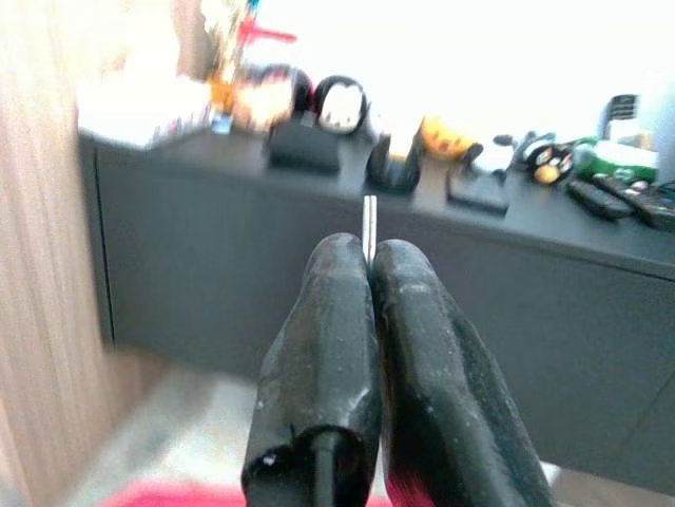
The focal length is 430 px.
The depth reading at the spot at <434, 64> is 829 mm.
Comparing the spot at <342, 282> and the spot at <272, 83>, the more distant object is the spot at <272, 83>.
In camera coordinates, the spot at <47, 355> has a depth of 569 mm.
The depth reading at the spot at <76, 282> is 594 mm.
